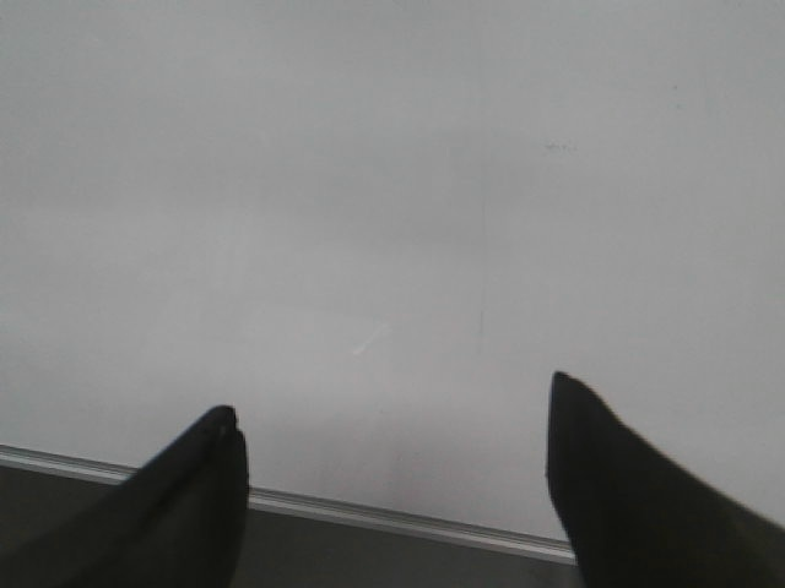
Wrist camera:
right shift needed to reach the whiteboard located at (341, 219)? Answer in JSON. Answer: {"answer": false}
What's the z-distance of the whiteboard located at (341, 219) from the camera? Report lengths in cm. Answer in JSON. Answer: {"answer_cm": 30.7}
